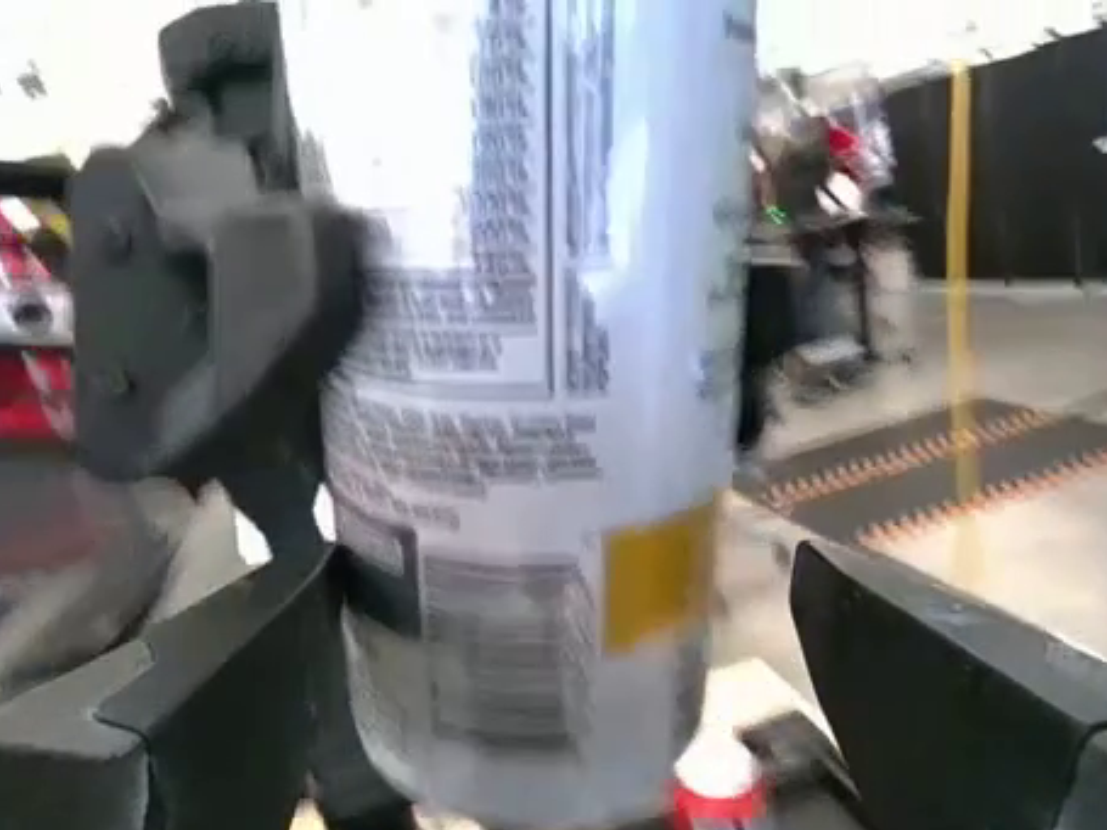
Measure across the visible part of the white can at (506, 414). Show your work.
Physical span ≈ 5.2 cm
Edge pixels: (324, 414), (733, 414)
Span in pixels = 733 - 324 = 409 px
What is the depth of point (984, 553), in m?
2.635
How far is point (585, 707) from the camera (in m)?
0.101
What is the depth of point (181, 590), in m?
1.000
